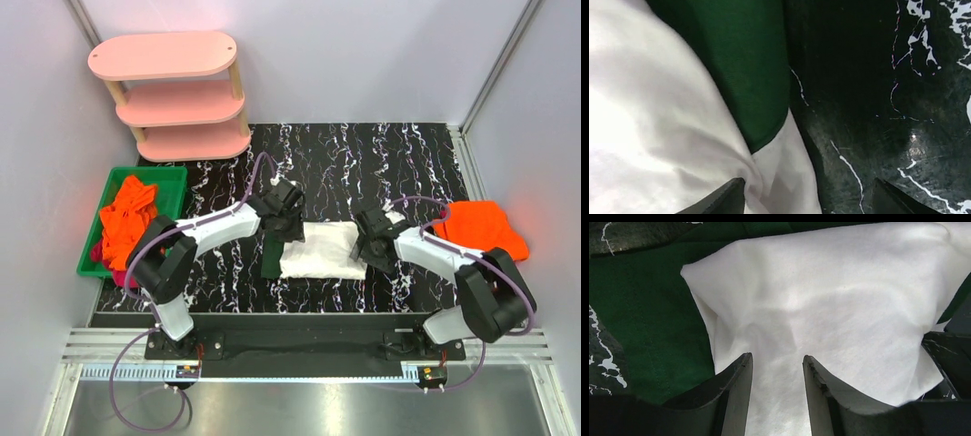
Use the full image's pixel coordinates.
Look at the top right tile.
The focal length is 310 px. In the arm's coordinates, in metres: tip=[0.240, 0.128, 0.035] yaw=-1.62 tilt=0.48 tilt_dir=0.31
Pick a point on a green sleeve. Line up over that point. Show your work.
Green sleeve: pixel (728, 23)
Going straight down, the gripper lands at: (812, 170)
Gap right in the picture ≈ -0.032 m
Gap up in the picture ≈ 0.073 m
Picture right, in the arm's axes = (cos(yaw), sin(yaw)) = (cos(-1.62), sin(-1.62)) = (-0.049, -0.999)
Picture up, in the arm's axes = (-sin(yaw), cos(yaw)) = (0.999, -0.049)
Move = gap right × picture right + gap up × picture up = -0.032 × (-0.049, -0.999) + 0.073 × (0.999, -0.049) = (0.074, 0.028) m
Goal = tip + move = (0.240, 0.128) + (0.074, 0.028) = (0.314, 0.156) m
Length of the move = √(0.074² + 0.028²) = 0.079 m
Lined up already (within 0.02 m)? 0.079 ≥ 0.02, so no
